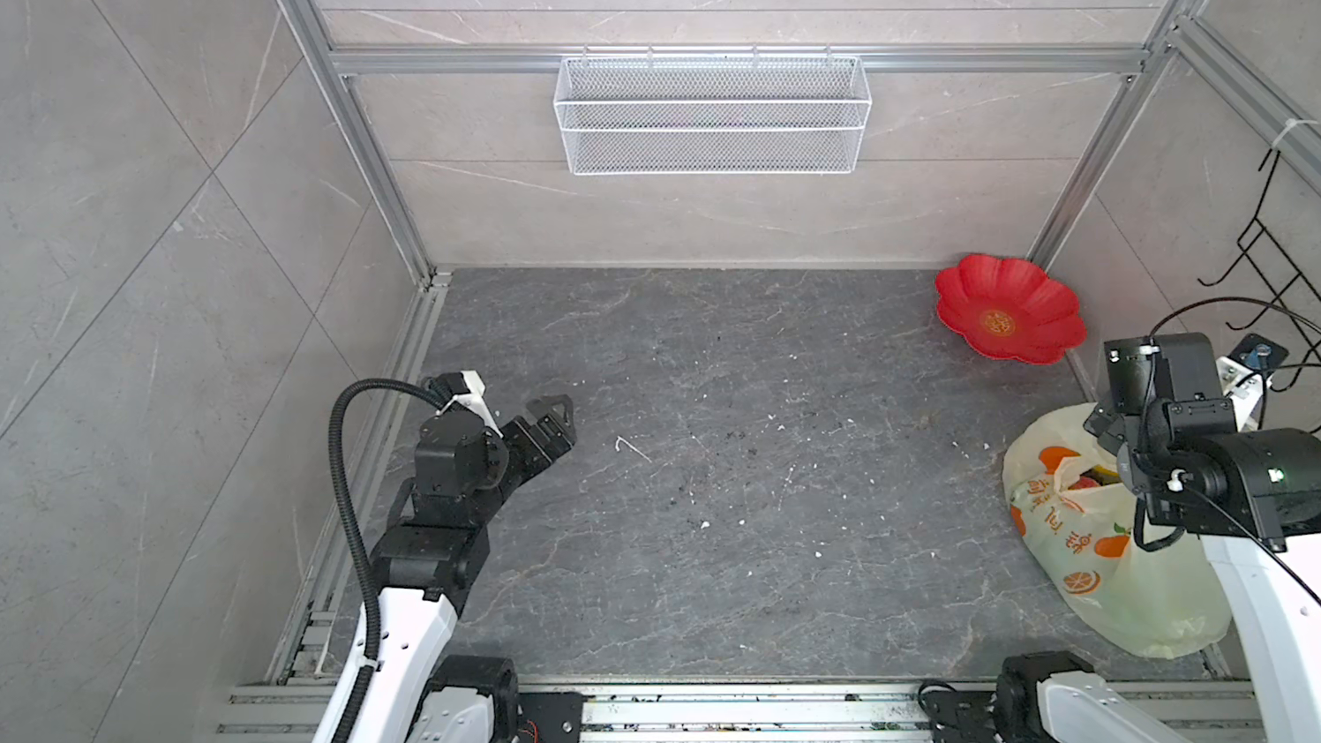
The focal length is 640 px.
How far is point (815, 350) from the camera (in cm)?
111.5
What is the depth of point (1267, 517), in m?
0.390
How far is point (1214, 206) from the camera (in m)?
0.866
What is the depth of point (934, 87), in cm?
99.3
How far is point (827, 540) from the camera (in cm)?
89.6
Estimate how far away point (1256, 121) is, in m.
0.754
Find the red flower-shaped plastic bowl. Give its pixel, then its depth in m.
(1004, 308), 1.168 m
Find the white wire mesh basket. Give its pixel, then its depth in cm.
(751, 123), 95.7 cm
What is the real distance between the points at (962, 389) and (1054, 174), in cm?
41.1
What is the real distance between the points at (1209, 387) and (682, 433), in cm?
68.6
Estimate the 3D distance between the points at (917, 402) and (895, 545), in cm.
25.0
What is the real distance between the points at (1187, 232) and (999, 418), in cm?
37.3
